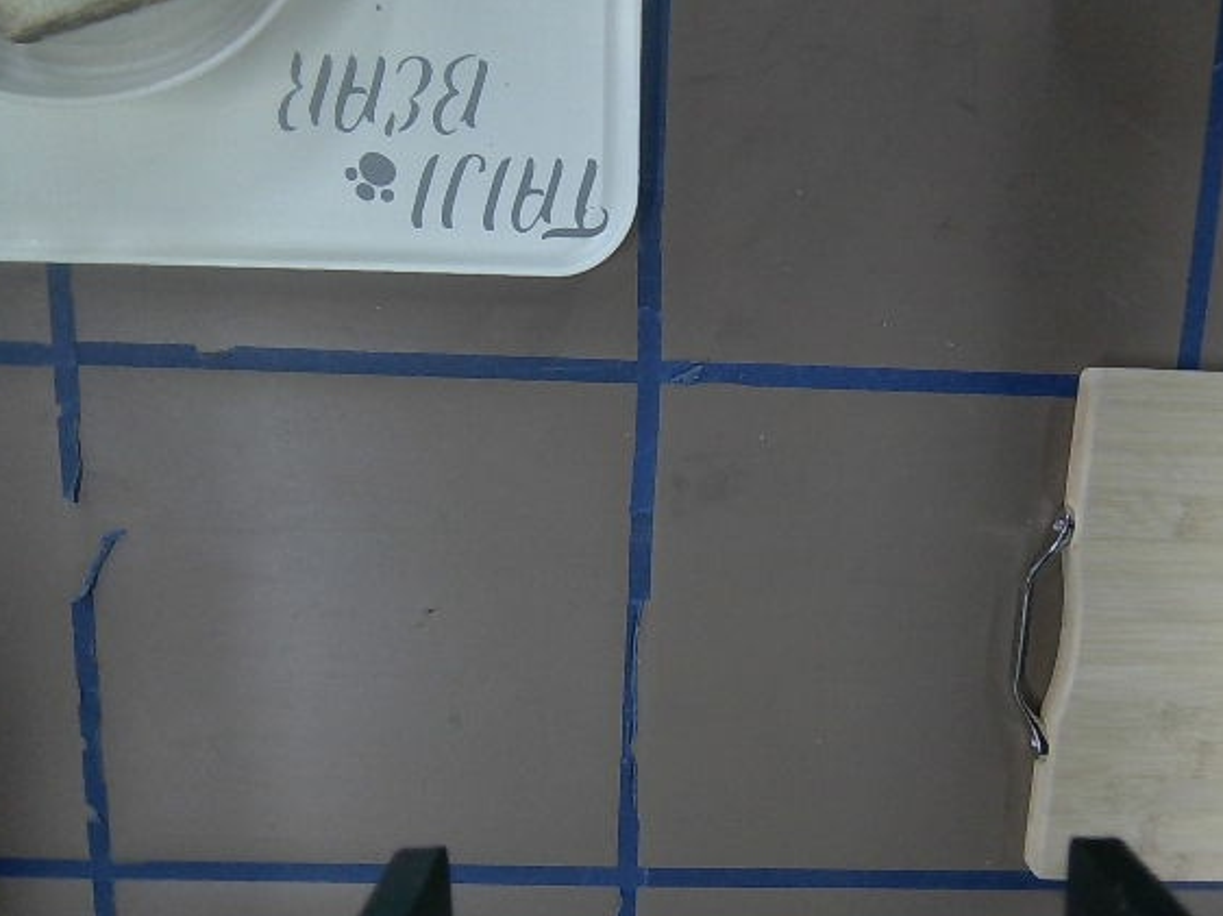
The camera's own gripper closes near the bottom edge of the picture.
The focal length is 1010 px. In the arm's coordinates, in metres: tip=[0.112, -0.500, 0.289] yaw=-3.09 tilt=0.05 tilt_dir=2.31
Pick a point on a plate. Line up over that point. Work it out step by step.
Plate: at (162, 44)
Where the gripper would land: (683, 542)
Error right in the image ~ -0.207 m
Error up in the image ~ 0.209 m
Image right, in the arm's axes = (cos(yaw), sin(yaw)) = (cos(-3.09), sin(-3.09)) = (-0.999, -0.052)
Image up, in the arm's axes = (-sin(yaw), cos(yaw)) = (0.052, -0.999)
Move = error right * image right + error up * image up = -0.207 * (-0.999, -0.052) + 0.209 * (0.052, -0.999) = (0.218, -0.198) m
Target = tip + move = (0.112, -0.500) + (0.218, -0.198) = (0.330, -0.698) m
Length of the move = sqrt(0.218**2 + (-0.198)**2) = 0.294 m
Already lined up (within 0.02 m)? 0.294 >= 0.02, so no
